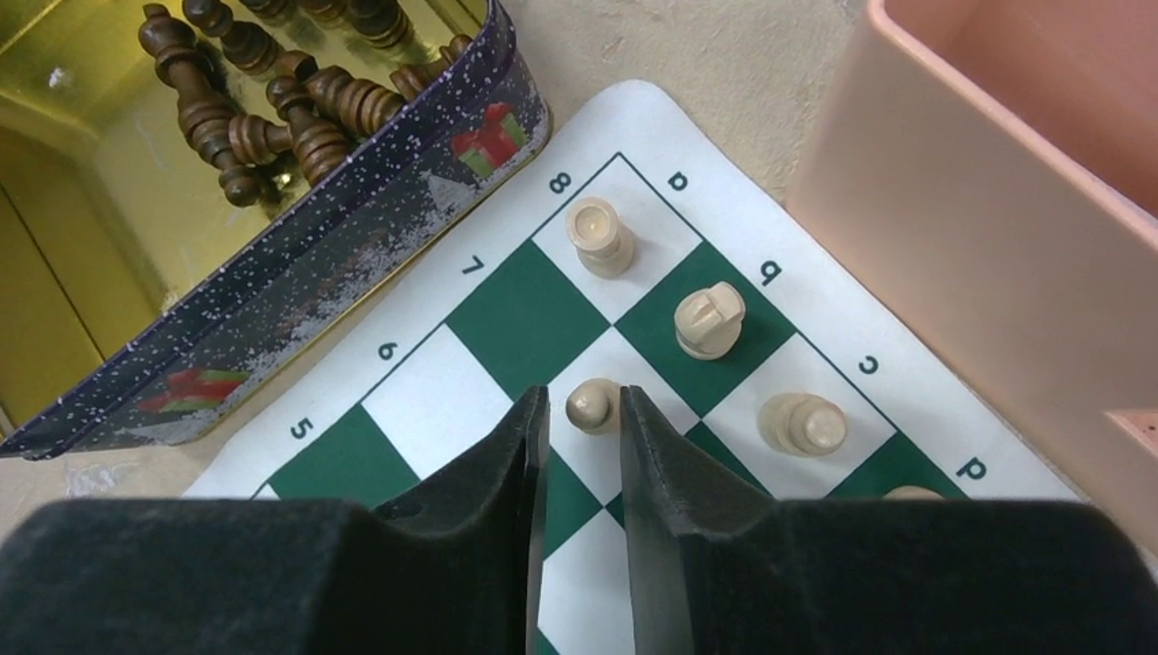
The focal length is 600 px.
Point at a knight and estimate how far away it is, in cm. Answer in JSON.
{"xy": [708, 321], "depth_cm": 13.2}
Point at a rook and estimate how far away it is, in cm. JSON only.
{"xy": [602, 236], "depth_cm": 14.9}
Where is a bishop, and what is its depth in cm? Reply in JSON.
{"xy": [805, 425], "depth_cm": 12.4}
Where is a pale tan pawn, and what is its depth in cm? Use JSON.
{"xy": [590, 407], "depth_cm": 15.4}
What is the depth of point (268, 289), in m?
0.150
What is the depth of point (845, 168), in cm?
12.5
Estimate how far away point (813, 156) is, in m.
0.133
